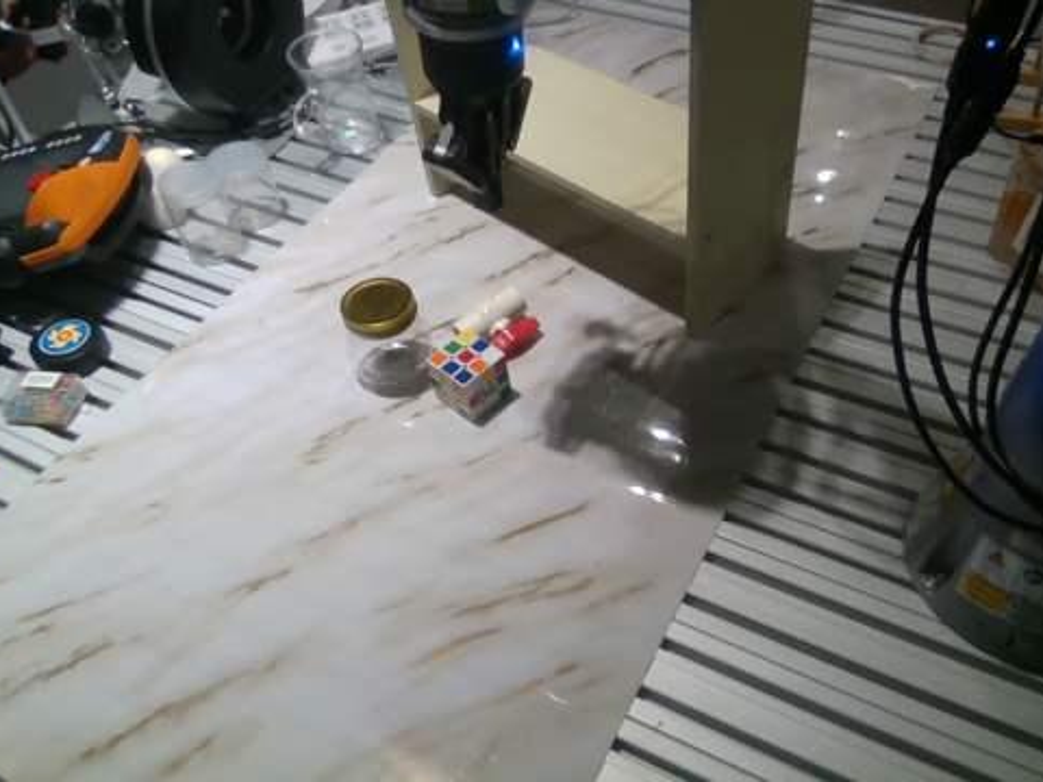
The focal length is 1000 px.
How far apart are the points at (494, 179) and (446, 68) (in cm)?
13.1
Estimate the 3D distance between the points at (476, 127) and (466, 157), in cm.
4.6
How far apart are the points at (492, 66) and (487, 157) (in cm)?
8.7
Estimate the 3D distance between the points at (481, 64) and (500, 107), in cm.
6.9
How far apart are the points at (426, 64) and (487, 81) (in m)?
0.047
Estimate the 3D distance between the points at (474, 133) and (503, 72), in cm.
5.9
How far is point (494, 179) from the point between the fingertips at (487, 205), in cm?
2.7
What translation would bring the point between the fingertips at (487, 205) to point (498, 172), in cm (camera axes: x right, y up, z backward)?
1.2, 2.2, 2.6
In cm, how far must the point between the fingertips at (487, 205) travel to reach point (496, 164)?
4.2
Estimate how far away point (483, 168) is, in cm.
78.5
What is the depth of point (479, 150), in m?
0.776
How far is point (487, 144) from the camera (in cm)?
76.6
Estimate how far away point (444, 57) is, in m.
0.698
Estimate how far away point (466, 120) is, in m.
0.735
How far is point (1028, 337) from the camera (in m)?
0.703
